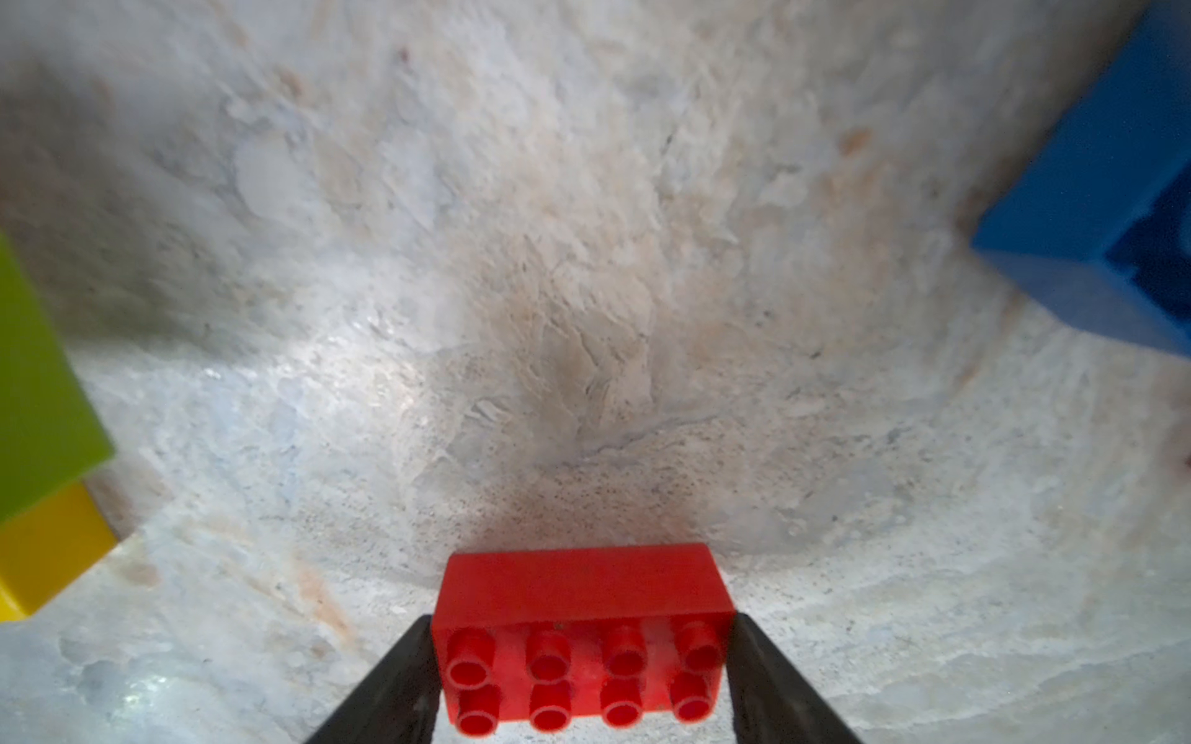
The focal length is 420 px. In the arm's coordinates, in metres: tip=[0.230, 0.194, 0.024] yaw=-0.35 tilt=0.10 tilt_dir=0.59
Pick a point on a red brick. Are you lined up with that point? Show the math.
Red brick: pixel (580, 617)
Where the gripper would land: (580, 631)
Offset right in the image ≈ 0.000 m
Offset up in the image ≈ 0.011 m
Image right, in the arm's axes = (cos(yaw), sin(yaw)) = (cos(-0.35), sin(-0.35)) = (0.939, -0.343)
Image up, in the arm's axes = (-sin(yaw), cos(yaw)) = (0.343, 0.939)
Move = offset right × image right + offset up × image up = 0.000 × (0.939, -0.343) + 0.011 × (0.343, 0.939) = (0.004, 0.010) m
New position = tip + move = (0.230, 0.194) + (0.004, 0.010) = (0.234, 0.204) m
Distance to move = √(0.004² + 0.010²) = 0.011 m
Lined up (within 0.02 m)? 0.011 < 0.02, so yes
